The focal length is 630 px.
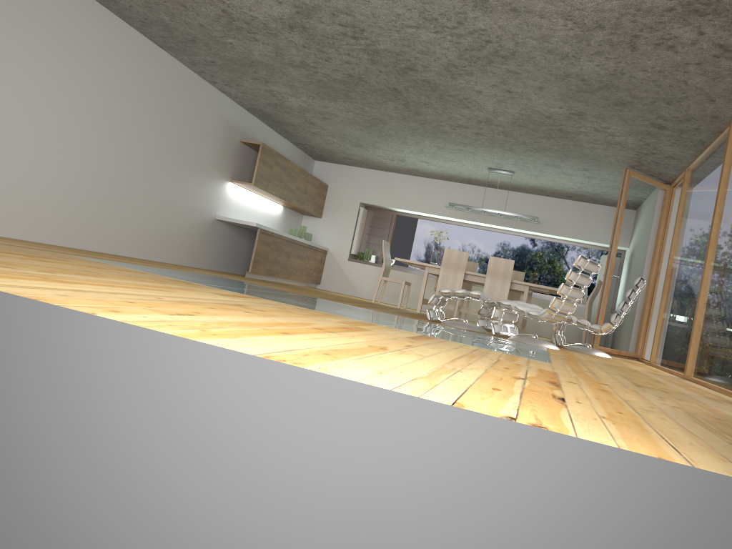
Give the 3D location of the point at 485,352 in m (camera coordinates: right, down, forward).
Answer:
(0.71, 0.57, 3.75)

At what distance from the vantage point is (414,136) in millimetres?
8950

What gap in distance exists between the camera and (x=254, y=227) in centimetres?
939

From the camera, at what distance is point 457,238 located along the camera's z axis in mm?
12018

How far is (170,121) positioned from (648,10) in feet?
18.2

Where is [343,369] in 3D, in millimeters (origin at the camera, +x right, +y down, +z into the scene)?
(-62, 313, 1733)

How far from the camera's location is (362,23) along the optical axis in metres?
5.47

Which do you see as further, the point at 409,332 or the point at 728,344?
the point at 728,344

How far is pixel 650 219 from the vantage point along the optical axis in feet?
27.9

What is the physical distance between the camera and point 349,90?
746 centimetres

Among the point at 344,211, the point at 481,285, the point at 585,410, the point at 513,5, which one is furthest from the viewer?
the point at 344,211

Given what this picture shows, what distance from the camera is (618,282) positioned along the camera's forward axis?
325 inches

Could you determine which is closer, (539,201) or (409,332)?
(409,332)

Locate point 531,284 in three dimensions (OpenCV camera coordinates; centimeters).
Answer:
(235, 42, 900)

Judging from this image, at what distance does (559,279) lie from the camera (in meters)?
11.5

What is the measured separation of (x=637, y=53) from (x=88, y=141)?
523 centimetres

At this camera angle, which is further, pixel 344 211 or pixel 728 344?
pixel 344 211

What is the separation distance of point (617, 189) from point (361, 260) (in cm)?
478

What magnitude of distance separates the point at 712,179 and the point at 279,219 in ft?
23.3

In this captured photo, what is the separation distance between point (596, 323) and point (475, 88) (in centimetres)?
357

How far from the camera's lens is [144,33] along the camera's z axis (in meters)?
6.96

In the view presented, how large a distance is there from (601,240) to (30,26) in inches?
355

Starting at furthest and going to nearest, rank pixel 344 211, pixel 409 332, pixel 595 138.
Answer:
pixel 344 211
pixel 595 138
pixel 409 332
